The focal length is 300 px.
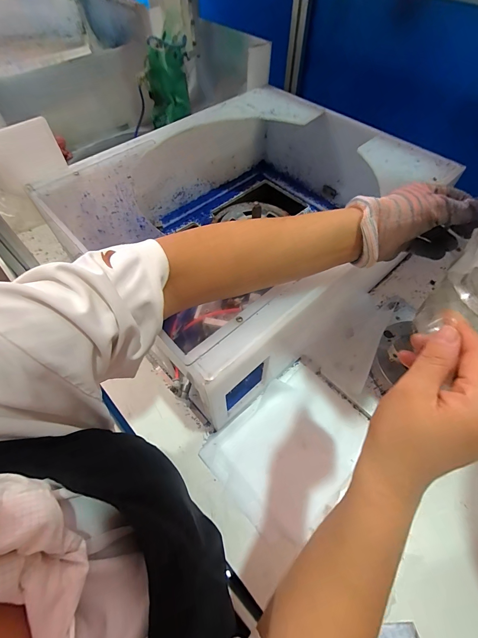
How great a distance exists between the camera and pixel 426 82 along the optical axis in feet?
2.133

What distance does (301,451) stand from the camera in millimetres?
433

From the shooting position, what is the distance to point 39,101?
778 mm

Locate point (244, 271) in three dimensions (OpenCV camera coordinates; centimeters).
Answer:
(0.5, -4.6, 29.3)

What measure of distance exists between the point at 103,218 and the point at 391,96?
713mm

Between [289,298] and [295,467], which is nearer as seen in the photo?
[289,298]

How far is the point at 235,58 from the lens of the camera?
0.712 metres

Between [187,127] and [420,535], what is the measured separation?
759mm

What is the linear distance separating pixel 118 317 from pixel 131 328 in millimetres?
15

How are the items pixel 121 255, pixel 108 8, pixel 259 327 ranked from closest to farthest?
pixel 121 255 < pixel 259 327 < pixel 108 8

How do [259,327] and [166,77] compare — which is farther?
[166,77]

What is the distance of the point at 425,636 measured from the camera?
32.8 centimetres

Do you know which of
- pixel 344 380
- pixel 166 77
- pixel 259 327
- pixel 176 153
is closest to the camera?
pixel 259 327

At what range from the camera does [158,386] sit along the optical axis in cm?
49.3

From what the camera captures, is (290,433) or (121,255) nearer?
(121,255)

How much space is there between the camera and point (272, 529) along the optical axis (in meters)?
0.392

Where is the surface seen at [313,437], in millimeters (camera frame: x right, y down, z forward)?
(108, 171, 437)

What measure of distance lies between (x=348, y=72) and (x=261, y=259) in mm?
662

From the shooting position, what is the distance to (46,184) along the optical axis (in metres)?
0.477

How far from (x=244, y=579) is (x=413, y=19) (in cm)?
96.6

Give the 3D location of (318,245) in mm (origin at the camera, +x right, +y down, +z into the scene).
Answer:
(79, -73, 299)

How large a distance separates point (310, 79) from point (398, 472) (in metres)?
0.825

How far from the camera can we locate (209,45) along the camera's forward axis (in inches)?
26.93
